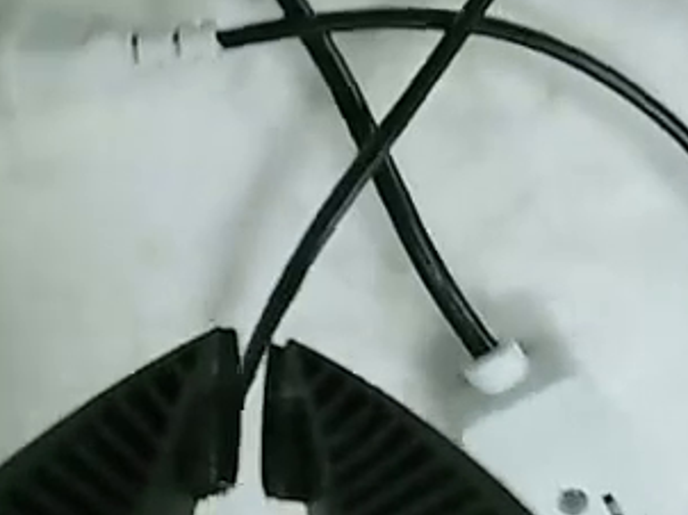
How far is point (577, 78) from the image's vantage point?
194 millimetres

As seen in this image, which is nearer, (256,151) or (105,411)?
(105,411)

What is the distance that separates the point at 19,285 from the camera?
0.208m

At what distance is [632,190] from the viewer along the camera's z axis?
202 mm

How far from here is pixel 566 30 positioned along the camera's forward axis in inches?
7.51

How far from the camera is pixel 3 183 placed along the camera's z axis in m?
0.200

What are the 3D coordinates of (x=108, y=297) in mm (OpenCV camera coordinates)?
(-48, 8, 209)

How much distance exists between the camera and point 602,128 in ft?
0.649

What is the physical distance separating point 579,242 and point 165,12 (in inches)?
3.59

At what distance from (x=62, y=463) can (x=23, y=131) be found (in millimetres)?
108

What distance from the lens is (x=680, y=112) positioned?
0.197 metres

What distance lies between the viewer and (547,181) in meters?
0.201

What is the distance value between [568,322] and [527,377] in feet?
0.049

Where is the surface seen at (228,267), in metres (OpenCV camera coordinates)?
(-0.023, 0.002, 0.206)

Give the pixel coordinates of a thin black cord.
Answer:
(304, 270)

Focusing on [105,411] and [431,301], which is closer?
[105,411]

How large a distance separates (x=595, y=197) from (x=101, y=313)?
0.331ft
